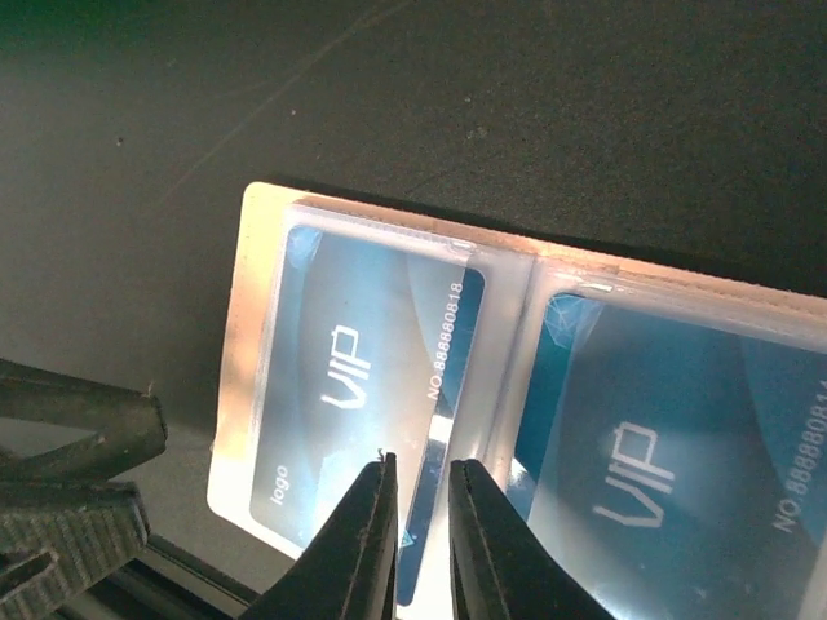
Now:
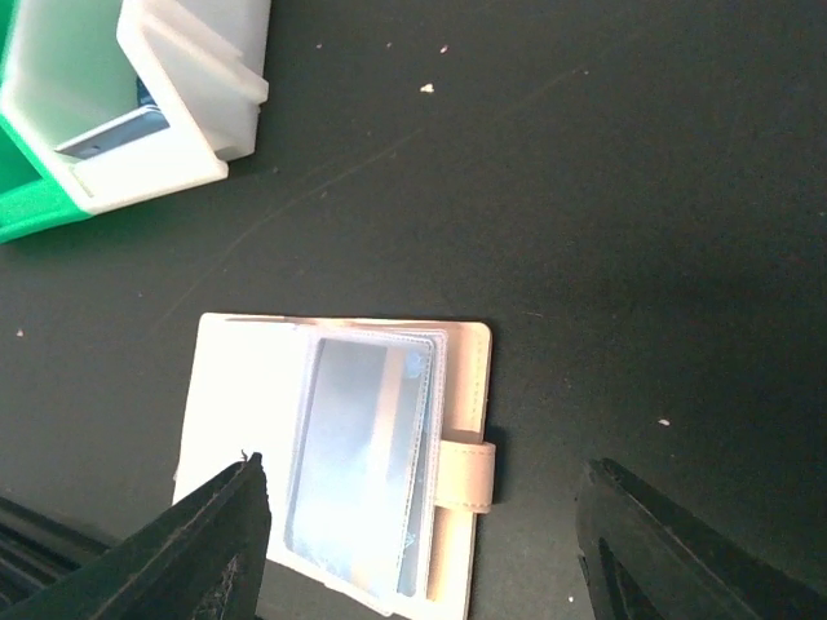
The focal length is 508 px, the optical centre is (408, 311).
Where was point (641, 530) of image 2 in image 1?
on the gripper
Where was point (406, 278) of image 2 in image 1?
[782, 174]
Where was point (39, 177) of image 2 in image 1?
out of view
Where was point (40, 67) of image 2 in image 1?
out of view
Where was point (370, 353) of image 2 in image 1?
[715, 344]
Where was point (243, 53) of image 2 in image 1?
out of view
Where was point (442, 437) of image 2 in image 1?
out of view
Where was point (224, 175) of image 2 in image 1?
out of view
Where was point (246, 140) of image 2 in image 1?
out of view
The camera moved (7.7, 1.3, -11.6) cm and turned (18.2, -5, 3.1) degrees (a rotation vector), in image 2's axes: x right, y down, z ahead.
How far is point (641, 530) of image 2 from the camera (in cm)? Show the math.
Same point in image 1: it moves with the camera, so can't triangulate
Depth by eye ≈ 6.8 cm
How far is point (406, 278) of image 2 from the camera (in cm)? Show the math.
Same point in image 1: (782, 174)
Lens distortion: small
Corrected for the turn = (782, 174) rotated by (-18.2, 5, -3.1) degrees = (833, 313)
Disparity in x = 833 - 406 = 427 px
Pixels from centre = 833 - 408 = 425 px
Depth = (focal length × move right - pixels from centre × move ahead) / disparity = (508 × 7.7 - 425 × (-11.6)) / 427 = (3911.6 - (-4930)) / 427 = 8841.6 / 427 = 20.7 cm
